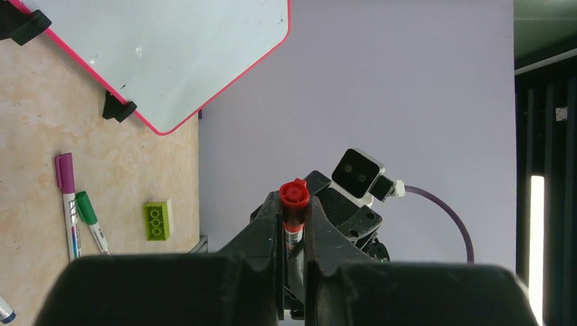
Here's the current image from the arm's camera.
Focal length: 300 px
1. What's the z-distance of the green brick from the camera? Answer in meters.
0.488 m
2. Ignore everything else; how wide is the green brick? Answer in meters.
0.043 m
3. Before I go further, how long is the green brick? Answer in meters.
0.069 m
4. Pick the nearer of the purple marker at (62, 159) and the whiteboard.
the purple marker
